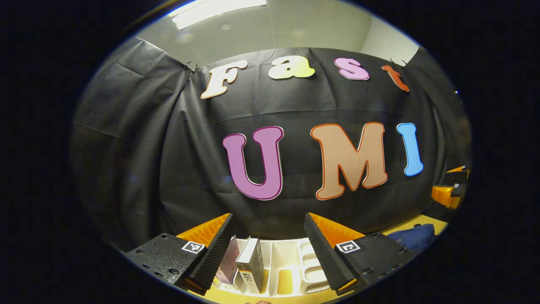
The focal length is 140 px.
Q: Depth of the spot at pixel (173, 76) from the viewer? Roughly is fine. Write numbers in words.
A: Sixty-three centimetres
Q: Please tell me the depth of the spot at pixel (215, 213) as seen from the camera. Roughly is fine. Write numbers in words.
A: Fifty-nine centimetres
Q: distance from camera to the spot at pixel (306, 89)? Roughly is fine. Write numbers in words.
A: Fifty-three centimetres
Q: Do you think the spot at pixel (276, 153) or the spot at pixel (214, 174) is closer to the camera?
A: The spot at pixel (276, 153)
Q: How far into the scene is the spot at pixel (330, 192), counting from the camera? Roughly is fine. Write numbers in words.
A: Forty-five centimetres
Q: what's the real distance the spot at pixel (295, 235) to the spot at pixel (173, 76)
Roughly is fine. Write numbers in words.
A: One hundred thirty-five centimetres
